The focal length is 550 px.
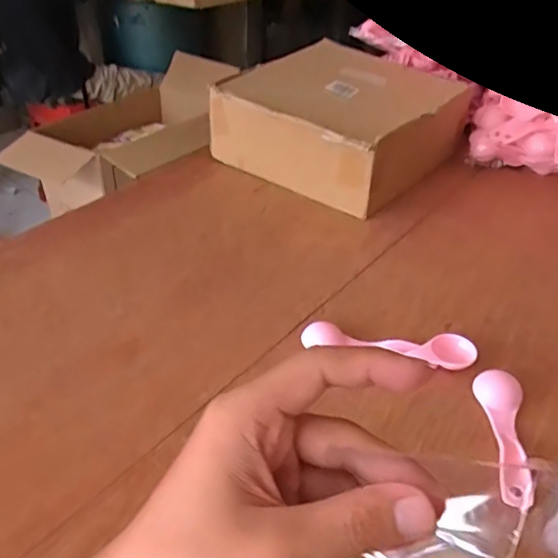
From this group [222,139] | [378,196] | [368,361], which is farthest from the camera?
[222,139]

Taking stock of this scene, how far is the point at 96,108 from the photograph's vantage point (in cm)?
250.9

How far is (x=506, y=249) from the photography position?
1.976 ft

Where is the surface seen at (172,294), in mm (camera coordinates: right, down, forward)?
(-102, 15, 524)

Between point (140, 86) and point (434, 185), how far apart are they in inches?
87.05

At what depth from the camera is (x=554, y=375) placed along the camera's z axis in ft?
1.464

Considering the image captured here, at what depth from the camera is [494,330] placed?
493 millimetres

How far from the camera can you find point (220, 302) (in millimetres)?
522

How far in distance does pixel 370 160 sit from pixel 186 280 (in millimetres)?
240

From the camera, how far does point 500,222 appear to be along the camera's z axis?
64.7 centimetres

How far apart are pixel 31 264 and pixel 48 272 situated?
28 millimetres

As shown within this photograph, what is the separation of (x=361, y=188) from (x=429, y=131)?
132 mm

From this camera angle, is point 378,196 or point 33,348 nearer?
point 33,348

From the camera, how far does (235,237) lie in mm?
616

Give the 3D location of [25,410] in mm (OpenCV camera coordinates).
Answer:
(-186, 97, 403)

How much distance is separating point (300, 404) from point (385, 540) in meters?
0.054

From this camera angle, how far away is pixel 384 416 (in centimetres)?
40.9

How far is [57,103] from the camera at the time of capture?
2628mm

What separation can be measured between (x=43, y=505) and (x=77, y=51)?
2.597 m

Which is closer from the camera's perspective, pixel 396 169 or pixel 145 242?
pixel 145 242

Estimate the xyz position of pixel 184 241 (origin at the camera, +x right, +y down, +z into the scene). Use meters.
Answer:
(-0.104, -0.042, 0.600)

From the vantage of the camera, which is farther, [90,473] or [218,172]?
[218,172]

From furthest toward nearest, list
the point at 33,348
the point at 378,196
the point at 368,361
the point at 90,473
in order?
the point at 378,196 > the point at 33,348 > the point at 90,473 > the point at 368,361
